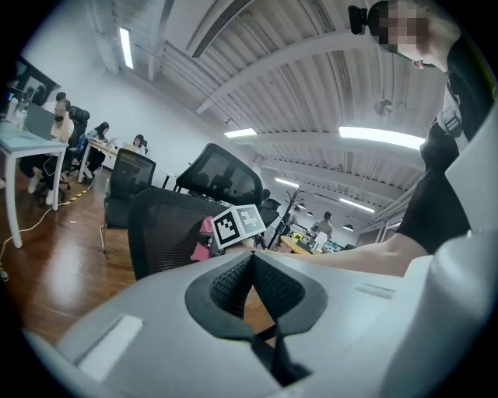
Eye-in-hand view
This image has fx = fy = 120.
- I'm curious how wide the backrest at x=232, y=183 is.
A. 6.6 in
B. 12.0 in
- A. 6.6 in
